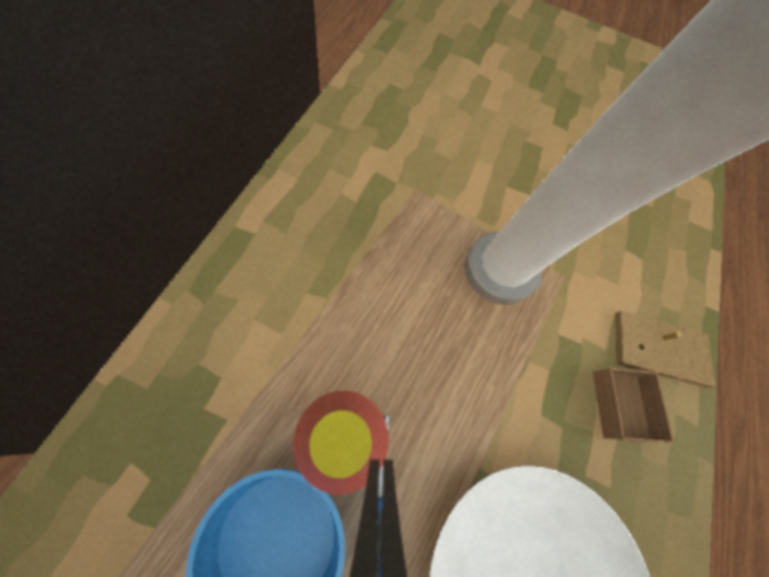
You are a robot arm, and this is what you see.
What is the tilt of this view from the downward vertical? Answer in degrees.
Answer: 23 degrees
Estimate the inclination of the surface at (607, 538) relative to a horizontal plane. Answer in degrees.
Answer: 45 degrees
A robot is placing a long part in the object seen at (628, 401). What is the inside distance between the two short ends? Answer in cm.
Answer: 6.5 cm
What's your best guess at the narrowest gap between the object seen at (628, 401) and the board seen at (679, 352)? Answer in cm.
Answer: 0.7 cm
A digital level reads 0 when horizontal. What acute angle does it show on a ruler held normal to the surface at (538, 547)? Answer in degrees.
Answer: 90 degrees
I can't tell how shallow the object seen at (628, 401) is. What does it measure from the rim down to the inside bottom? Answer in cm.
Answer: 2.6 cm
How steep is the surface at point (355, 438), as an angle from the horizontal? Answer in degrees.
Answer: 0 degrees
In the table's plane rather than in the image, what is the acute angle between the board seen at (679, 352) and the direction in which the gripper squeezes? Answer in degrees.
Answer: 12 degrees
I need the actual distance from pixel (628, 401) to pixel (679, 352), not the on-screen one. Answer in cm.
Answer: 9.1 cm
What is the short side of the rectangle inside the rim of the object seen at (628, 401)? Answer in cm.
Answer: 5.0 cm
